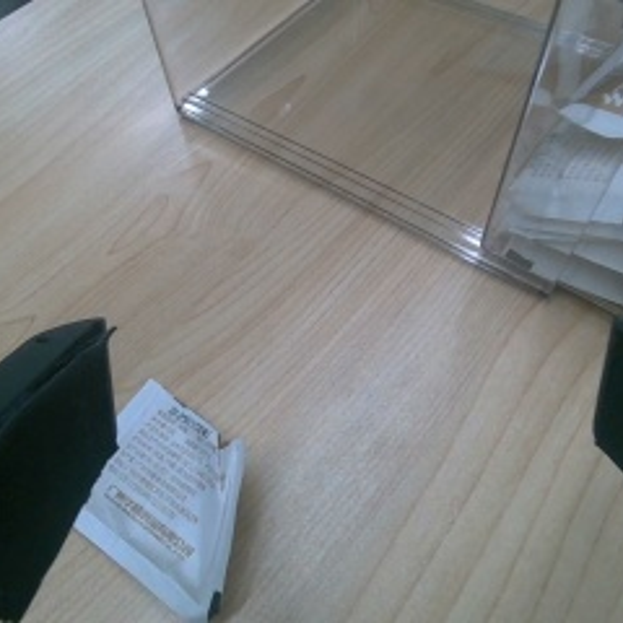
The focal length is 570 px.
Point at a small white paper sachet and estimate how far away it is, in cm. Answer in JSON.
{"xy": [157, 515], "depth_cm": 16.4}
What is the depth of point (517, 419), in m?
0.178
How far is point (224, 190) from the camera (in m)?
0.240
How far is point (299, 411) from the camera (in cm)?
18.5
